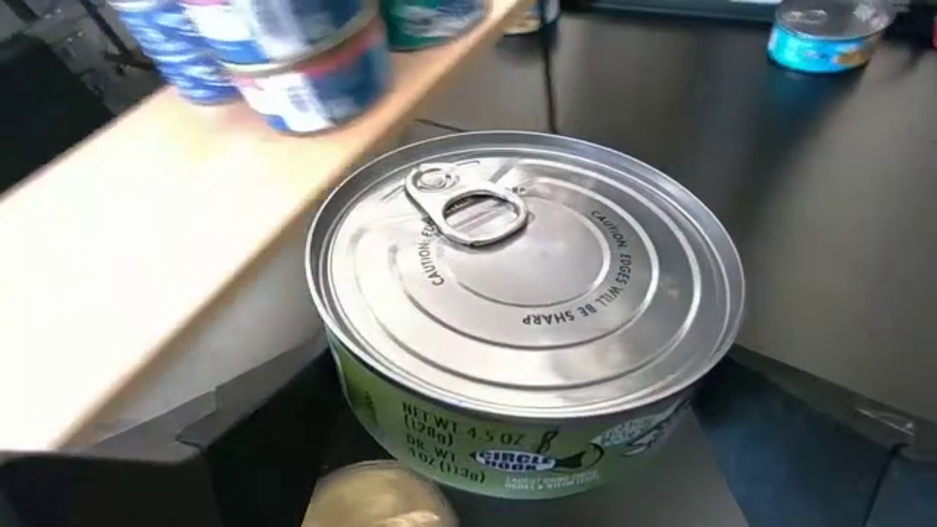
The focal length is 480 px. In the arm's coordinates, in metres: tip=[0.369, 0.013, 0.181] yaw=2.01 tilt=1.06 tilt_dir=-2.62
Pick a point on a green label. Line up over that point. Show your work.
Green label: at (466, 444)
Going straight down, the gripper lands at: (516, 350)
Error right in the image ≈ -0.008 m
Error up in the image ≈ -0.028 m
Image right, in the arm's axes = (cos(yaw), sin(yaw)) = (cos(2.01), sin(2.01)) = (-0.425, 0.905)
Image up, in the arm's axes = (-sin(yaw), cos(yaw)) = (-0.905, -0.425)
Move = error right · image right + error up · image up = -0.008 · (-0.425, 0.905) + (-0.028) · (-0.905, -0.425) = (0.029, 0.005) m
New position = tip + move = (0.369, 0.013) + (0.029, 0.005) = (0.398, 0.018) m
Distance to move = √(0.029² + 0.005²) = 0.029 m
Already lined up (within 0.02 m)? 0.029 ≥ 0.02, so no
